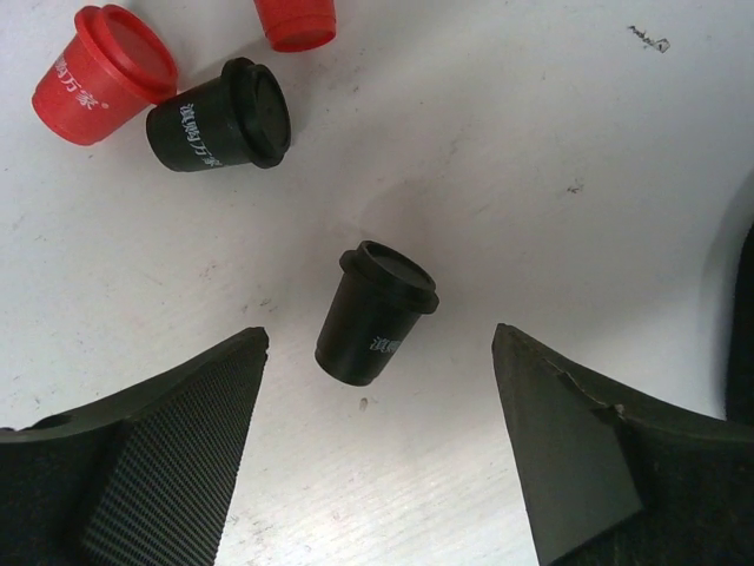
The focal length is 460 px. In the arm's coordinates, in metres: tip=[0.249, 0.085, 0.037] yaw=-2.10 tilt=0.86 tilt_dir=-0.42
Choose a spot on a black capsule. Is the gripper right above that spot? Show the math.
Black capsule: pixel (375, 311)
Spot straight below the gripper: (364, 340)
Offset right in the picture ≈ 0.004 m
Offset up in the picture ≈ 0.009 m
Picture right, in the arm's axes = (cos(yaw), sin(yaw)) = (cos(-2.10), sin(-2.10)) = (-0.505, -0.863)
Picture up, in the arm's axes = (-sin(yaw), cos(yaw)) = (0.863, -0.505)
Move = offset right · picture right + offset up · picture up = 0.004 · (-0.505, -0.863) + 0.009 · (0.863, -0.505) = (0.006, -0.008) m
Goal = tip + move = (0.249, 0.085) + (0.006, -0.008) = (0.255, 0.077) m
Distance to move = √(0.006² + (-0.008)²) = 0.010 m
Lined up (within 0.02 m)? 0.010 < 0.02, so yes
